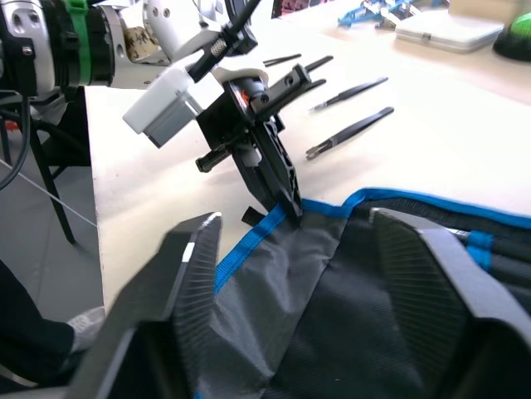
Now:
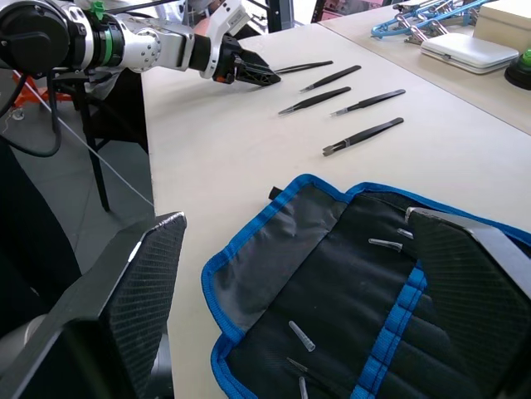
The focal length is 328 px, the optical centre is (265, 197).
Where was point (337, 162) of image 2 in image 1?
[325, 165]
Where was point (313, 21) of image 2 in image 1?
[273, 17]
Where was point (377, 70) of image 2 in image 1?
[352, 58]
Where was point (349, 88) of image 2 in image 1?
[324, 80]
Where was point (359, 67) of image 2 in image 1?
[331, 57]
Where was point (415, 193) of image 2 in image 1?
[428, 194]
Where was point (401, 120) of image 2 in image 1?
[391, 110]
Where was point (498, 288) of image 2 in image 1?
on the gripper
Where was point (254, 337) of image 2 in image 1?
out of view
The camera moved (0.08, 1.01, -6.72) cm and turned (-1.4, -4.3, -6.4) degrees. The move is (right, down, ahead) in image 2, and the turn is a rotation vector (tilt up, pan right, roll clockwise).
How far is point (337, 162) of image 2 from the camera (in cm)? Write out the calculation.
In image 1: (325, 165)
Lens distortion: small
Without the rotation = (325, 165) rotated by (1.4, 4.3, 6.4) degrees = (355, 165)
Parallax in x = 355 - 337 = 18 px
Pixels from centre = 355 - 265 = 90 px
Depth = (focal length · move right - pixels from centre · move ahead) / parallax = (328 · 0.08 - 90 · (-6.72)) / 18 = (26.24 - (-604.8)) / 18 = 631.04 / 18 = 35.1 cm
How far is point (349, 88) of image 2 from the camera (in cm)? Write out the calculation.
In image 1: (324, 80)
Lens distortion: small
Without the rotation = (324, 80) rotated by (1.4, 4.3, 6.4) degrees = (364, 78)
Parallax in x = 364 - 349 = 15 px
Pixels from centre = 364 - 265 = 99 px
Depth = (focal length · move right - pixels from centre · move ahead) / parallax = (328 · 0.08 - 99 · (-6.72)) / 15 = (26.24 - (-665.28)) / 15 = 691.52 / 15 = 46.1 cm
